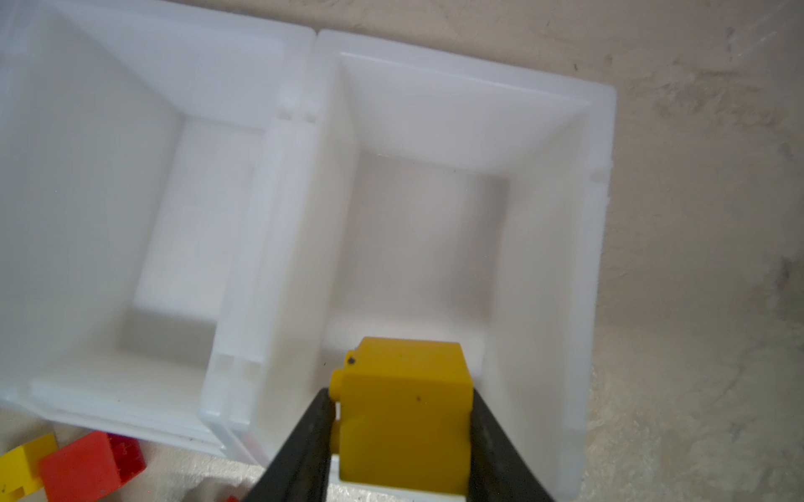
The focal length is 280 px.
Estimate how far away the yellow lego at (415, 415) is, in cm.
7.8
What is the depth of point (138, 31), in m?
0.119
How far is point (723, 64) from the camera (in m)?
0.199
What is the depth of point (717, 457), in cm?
16.8
